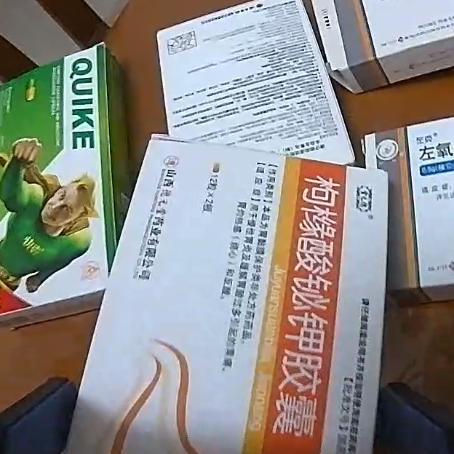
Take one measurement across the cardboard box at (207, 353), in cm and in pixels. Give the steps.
True span ≈ 7.2 cm
Edge pixels: (93, 338), (378, 376)
Span in pixels = √((378 − 93)² + (376 − 338)²) = 288 px
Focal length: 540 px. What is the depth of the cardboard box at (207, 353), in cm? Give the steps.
Distance = focal length × true span / span in pixels = 540 × 7.2 / 288 = 13.5 cm
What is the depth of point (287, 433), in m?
0.123
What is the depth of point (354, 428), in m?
0.124
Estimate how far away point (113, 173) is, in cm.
22.4
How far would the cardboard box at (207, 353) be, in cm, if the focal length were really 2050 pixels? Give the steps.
Distance = focal length × true span / span in pixels = 2050 × 7.2 / 288 = 51.2 cm
